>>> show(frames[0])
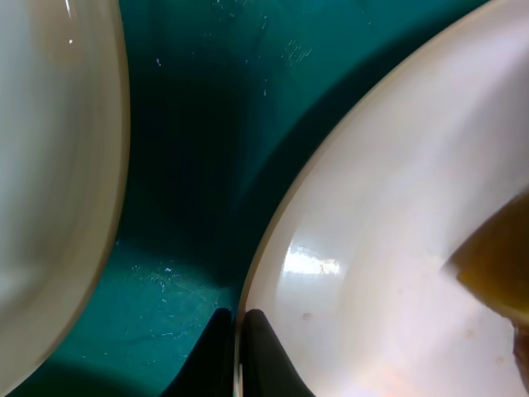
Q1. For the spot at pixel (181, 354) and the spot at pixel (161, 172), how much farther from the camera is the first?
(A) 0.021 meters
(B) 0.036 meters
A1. A

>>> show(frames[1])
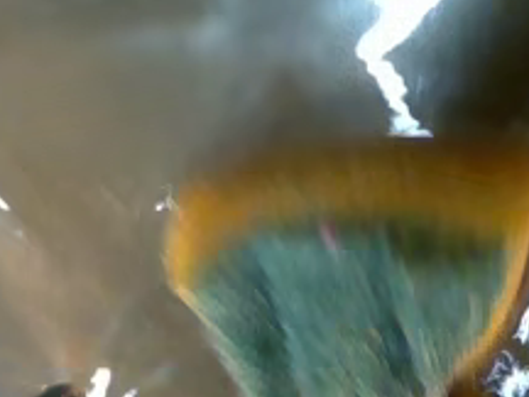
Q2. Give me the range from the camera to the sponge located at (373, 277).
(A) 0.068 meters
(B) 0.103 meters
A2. B

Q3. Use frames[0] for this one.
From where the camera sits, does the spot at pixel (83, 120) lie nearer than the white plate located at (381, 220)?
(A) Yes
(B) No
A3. A

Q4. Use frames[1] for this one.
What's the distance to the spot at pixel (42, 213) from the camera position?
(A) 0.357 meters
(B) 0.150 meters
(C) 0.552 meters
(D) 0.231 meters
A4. B

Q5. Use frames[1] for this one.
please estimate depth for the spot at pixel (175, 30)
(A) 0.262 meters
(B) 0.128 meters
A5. B

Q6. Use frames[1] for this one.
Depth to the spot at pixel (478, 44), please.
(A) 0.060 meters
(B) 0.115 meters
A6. B

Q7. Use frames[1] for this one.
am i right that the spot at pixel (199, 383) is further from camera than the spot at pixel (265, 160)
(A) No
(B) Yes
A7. B

